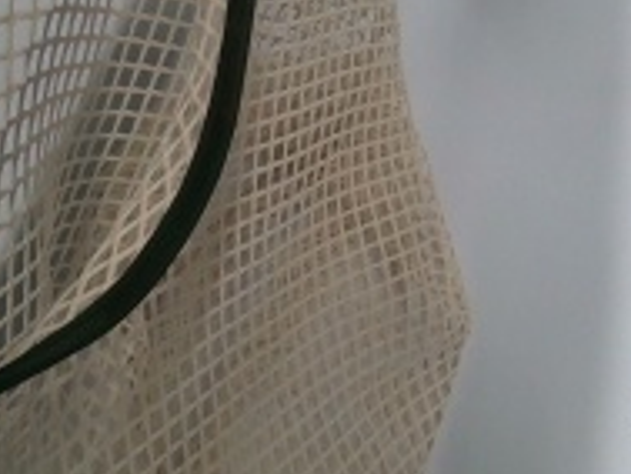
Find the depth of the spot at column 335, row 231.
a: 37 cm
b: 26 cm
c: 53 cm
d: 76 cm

b

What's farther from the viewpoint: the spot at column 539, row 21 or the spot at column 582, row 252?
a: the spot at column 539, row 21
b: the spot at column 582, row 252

a

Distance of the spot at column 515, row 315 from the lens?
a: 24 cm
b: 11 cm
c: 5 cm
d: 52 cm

a

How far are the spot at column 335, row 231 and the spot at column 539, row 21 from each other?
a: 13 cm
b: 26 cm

a

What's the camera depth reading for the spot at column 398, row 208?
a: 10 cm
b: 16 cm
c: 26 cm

c

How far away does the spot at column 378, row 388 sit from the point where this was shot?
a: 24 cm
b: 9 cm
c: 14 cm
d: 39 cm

a

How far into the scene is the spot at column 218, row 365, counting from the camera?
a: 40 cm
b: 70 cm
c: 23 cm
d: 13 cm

c

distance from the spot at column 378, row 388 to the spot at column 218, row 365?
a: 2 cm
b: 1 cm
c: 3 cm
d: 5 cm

d

